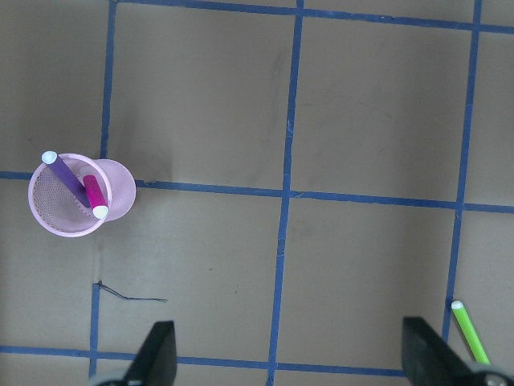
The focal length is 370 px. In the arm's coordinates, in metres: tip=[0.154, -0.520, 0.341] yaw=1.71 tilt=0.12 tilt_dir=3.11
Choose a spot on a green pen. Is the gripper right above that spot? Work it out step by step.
Green pen: pixel (458, 307)
Spot straight below the gripper: (263, 236)
Offset right in the image ≈ 0.262 m
Offset up in the image ≈ -0.101 m
Image right, in the arm's axes = (cos(yaw), sin(yaw)) = (cos(1.71), sin(1.71)) = (-0.139, 0.990)
Image up, in the arm's axes = (-sin(yaw), cos(yaw)) = (-0.990, -0.139)
Move = offset right × image right + offset up × image up = 0.262 × (-0.139, 0.990) + (-0.101) × (-0.990, -0.139) = (0.064, 0.273) m
Goal = tip + move = (0.154, -0.520) + (0.064, 0.273) = (0.218, -0.247) m
Distance to move = √(0.064² + 0.273²) = 0.280 m
Lined up (within 0.02 m)? 0.280 ≥ 0.02, so no
